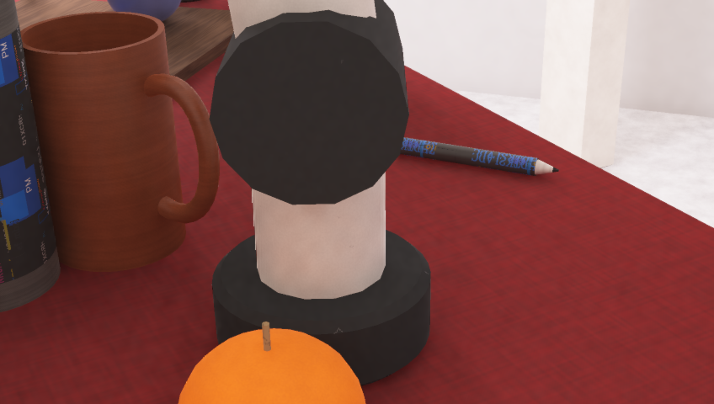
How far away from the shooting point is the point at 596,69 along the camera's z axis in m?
2.641

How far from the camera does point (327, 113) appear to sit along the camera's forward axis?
1.227 feet

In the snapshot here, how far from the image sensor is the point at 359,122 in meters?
0.376

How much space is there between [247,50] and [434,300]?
0.176 m

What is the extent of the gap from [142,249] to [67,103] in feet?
0.279

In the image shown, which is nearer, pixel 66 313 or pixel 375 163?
pixel 375 163

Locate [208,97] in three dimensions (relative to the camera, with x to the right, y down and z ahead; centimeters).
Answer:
(-10.8, -7.6, 74.2)

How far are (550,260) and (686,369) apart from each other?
104 mm

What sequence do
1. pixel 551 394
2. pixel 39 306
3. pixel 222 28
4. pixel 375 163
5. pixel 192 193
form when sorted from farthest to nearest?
pixel 222 28 > pixel 192 193 > pixel 39 306 > pixel 551 394 > pixel 375 163

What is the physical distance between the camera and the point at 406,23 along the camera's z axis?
3331 mm

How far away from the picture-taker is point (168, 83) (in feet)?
1.571

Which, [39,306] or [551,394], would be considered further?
[39,306]

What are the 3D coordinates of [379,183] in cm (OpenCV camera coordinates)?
(0.9, -0.7, 41.7)

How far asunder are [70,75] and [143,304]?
0.370ft

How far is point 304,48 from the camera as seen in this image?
0.363m

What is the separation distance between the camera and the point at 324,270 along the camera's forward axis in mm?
418

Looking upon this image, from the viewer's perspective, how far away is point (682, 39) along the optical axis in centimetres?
304.4

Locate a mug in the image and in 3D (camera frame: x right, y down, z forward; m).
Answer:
(114,139), at (-0.115, -0.030, 0.487)
